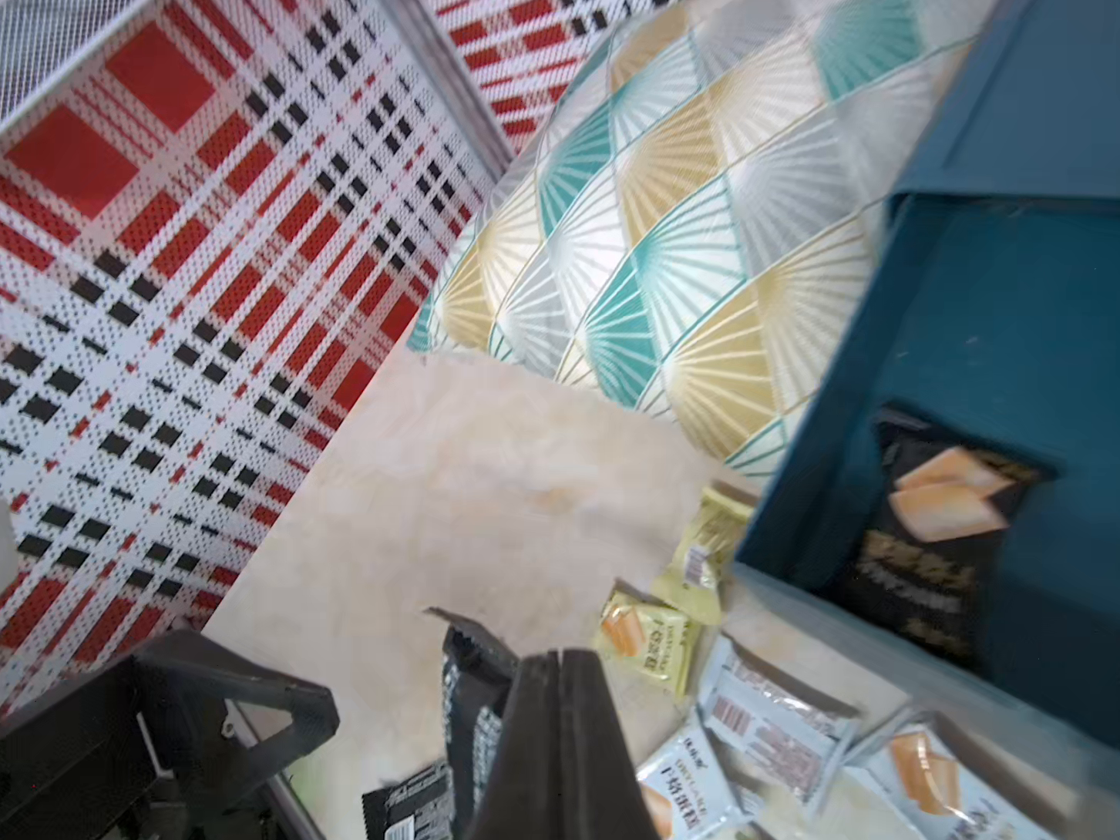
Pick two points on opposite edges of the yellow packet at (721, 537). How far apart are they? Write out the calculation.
True size: about 8.4 cm
Edge pixels: (682, 610), (744, 496)
Size in pixels = sqrt((744 - 682)^2 + (610 - 496)^2) = 130 px
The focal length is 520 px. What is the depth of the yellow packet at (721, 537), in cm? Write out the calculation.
Distance = focal length * true size / size in pixels = 520 * 8.4 / 130 = 33.6 cm
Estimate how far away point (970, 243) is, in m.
0.218
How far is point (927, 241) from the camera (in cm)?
21.1
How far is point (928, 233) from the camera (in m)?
0.208
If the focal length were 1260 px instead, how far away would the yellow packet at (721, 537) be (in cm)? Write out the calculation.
Distance = focal length * true size / size in pixels = 1260 * 8.4 / 130 = 81.4 cm
